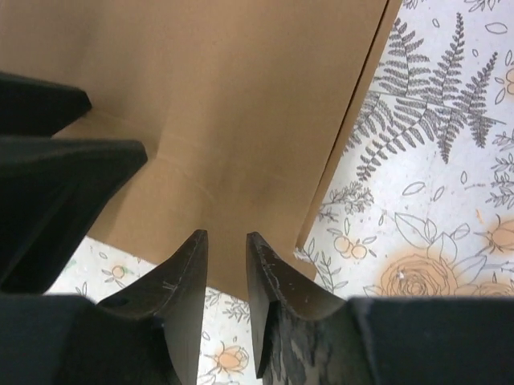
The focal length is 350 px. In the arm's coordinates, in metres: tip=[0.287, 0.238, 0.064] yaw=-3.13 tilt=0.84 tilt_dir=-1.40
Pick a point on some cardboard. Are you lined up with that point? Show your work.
Cardboard: pixel (216, 78)
Going straight down, the gripper lands at: (234, 231)
Error right in the image: about -0.010 m
Error up in the image: about 0.076 m
Image right, in the arm's axes = (cos(yaw), sin(yaw)) = (cos(-3.13), sin(-3.13)) = (-1.000, -0.012)
Image up, in the arm's axes = (-sin(yaw), cos(yaw)) = (0.012, -1.000)
Move = error right * image right + error up * image up = -0.010 * (-1.000, -0.012) + 0.076 * (0.012, -1.000) = (0.011, -0.076) m
New position = tip + move = (0.287, 0.238) + (0.011, -0.076) = (0.298, 0.162) m
Length of the move = sqrt(0.011^2 + (-0.076)^2) = 0.077 m
Lined up (within 0.02 m)? 0.077 >= 0.02, so no
